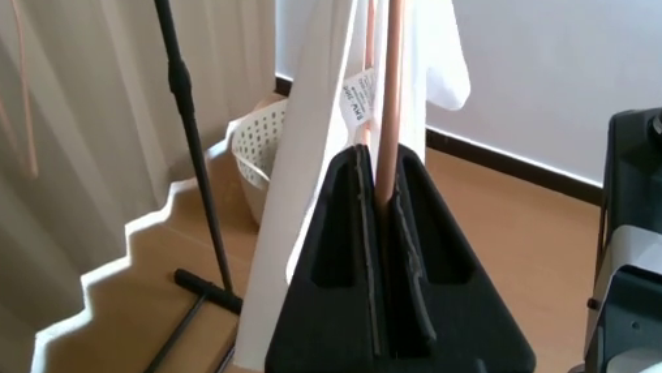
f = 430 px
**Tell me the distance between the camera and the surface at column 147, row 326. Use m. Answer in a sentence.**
The z-distance from the camera to the surface at column 147, row 326 is 1.20 m.

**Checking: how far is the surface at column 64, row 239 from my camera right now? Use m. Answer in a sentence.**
The z-distance from the camera to the surface at column 64, row 239 is 1.08 m.

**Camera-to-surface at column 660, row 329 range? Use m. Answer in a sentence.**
The distance between the lens and the surface at column 660, row 329 is 0.37 m.

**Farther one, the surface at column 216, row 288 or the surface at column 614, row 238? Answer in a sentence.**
In this photo, of the surface at column 216, row 288 and the surface at column 614, row 238, the more distant one is the surface at column 216, row 288.

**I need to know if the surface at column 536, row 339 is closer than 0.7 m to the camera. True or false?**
False.

